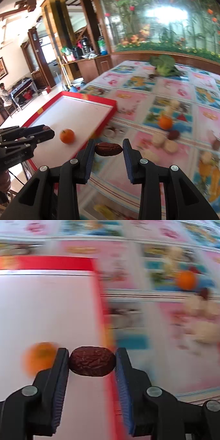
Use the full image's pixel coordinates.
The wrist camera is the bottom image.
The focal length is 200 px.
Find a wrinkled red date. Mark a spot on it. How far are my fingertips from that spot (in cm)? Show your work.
Where the fingertips would meet: at (89, 356), depth ≈ 13.1 cm
Wrinkled red date: at (91, 360), depth ≈ 10.7 cm
Forward = object depth − fingertip depth = 10.7 − 13.1 = -2.4 cm
Right of the fingertips ≈ 0.1 cm
Down from the fingertips ≈ -0.4 cm
Total distance = √(forward² + right² + down²) = √((-2.4)² + 0.1² + (-0.4)²) = 2.4 cm
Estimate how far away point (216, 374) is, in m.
0.176
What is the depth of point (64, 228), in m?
0.374
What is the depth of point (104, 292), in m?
0.256
